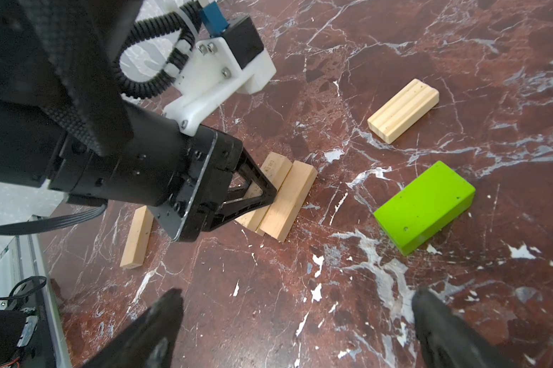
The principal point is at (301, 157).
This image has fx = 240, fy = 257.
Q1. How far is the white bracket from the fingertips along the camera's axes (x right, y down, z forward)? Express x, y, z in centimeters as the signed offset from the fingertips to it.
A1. (-6.0, -11.2, 7.9)

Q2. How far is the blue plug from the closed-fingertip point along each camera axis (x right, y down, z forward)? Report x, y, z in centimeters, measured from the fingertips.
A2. (-5.5, -14.3, 6.9)

